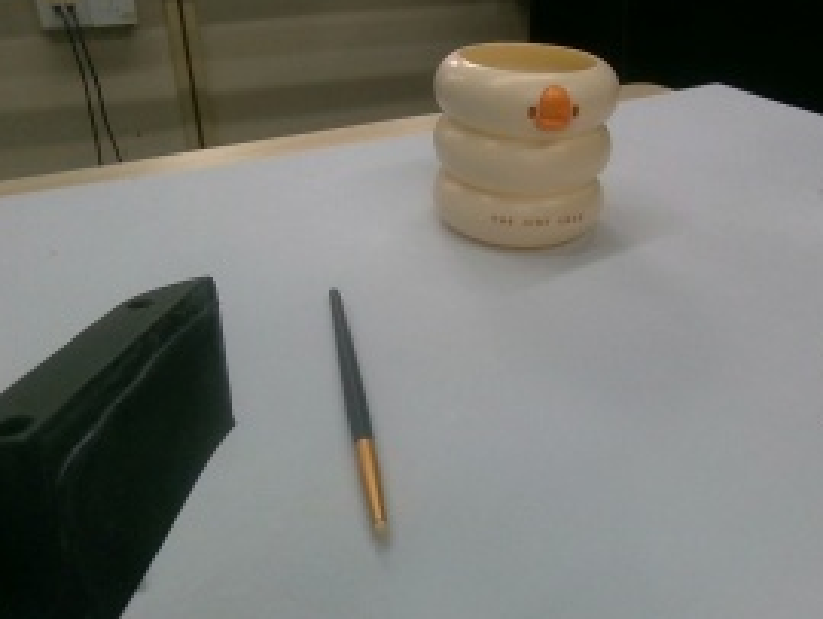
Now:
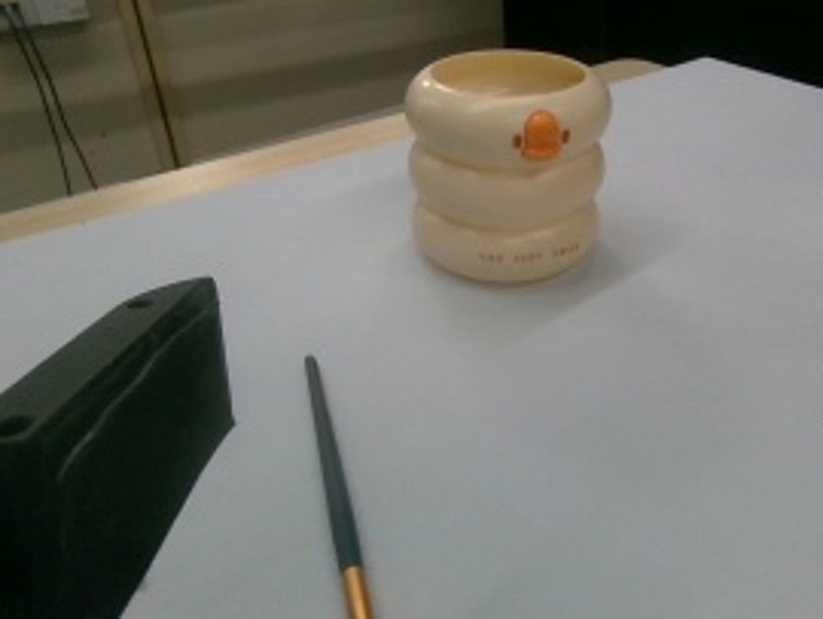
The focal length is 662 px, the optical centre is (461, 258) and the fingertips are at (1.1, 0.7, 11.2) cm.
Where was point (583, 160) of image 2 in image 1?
[591, 138]
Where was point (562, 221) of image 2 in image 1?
[569, 193]
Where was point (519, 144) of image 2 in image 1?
[534, 115]
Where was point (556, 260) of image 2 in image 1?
[561, 228]
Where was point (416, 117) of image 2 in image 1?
[444, 93]
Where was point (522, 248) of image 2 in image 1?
[531, 214]
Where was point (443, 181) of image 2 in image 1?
[465, 150]
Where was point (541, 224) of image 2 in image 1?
[549, 193]
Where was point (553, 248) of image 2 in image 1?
[559, 216]
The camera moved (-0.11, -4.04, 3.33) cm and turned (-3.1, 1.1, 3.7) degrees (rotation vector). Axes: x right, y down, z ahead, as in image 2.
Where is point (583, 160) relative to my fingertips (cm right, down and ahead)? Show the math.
Match in image 1: (591, 138)
Lens distortion: small
Corrected for the turn = (591, 138) rotated by (3.1, -1.1, -3.7) degrees = (570, 93)
Parallax in y = 93 - 160 = -67 px
Pixels from centre = 93 - 258 = -165 px
Depth = (focal length × move down - pixels from centre × move ahead) / parallax = (662 × (-4.04) - (-165) × 3.33) / (-67) = (-2674.48 - (-549.45)) / (-67) = -2125.03 / (-67) = 31.7 cm
Right of the camera = (x - centre x) × depth / focal length = (583 - 461) × 31.7 / 662 = 5.8 cm
Down from the camera = (y - centre y) × depth / focal length = (160 - 258) × 31.7 / 662 = -4.7 cm
Offset = (right, down, depth) - fingertips = (5.8, -4.7, 31.7) - (1.1, 0.7, 11.2) = (4.7, -5.4, 20.5) cm
Is that point where the fingertips would close? no
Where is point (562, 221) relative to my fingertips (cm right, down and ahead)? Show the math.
Match in image 1: (569, 193)
Lens distortion: small
Corrected for the turn = (569, 193) rotated by (3.1, -1.1, -3.7) degrees = (551, 150)
Parallax in y = 150 - 221 = -71 px
Pixels from centre = 150 - 258 = -108 px
Depth = (focal length × move down - pixels from centre × move ahead) / parallax = (662 × (-4.04) - (-108) × 3.33) / (-71) = (-2674.48 - (-359.64)) / (-71) = -2314.84 / (-71) = 32.6 cm
Right of the camera = (x - centre x) × depth / focal length = (562 - 461) × 32.6 / 662 = 5.0 cm
Down from the camera = (y - centre y) × depth / focal length = (221 - 258) × 32.6 / 662 = -1.8 cm
Offset = (right, down, depth) - fingertips = (5.0, -1.8, 32.6) - (1.1, 0.7, 11.2) = (3.9, -2.5, 21.4) cm
Is that point where the fingertips would close? no
